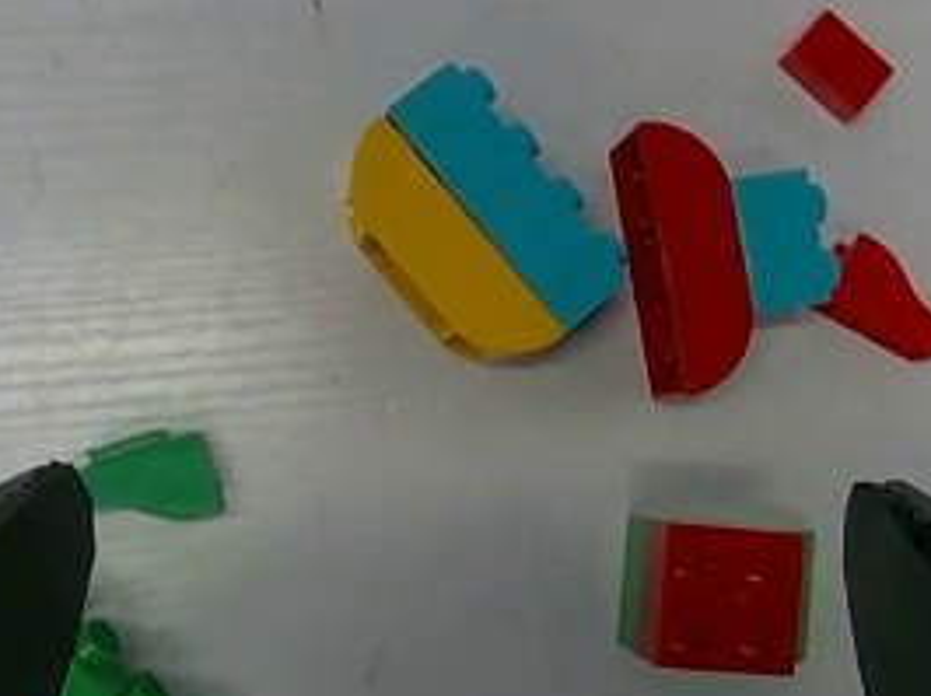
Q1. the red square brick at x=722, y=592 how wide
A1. 1.4 inches.

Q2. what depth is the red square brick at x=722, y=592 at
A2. 11.8 inches.

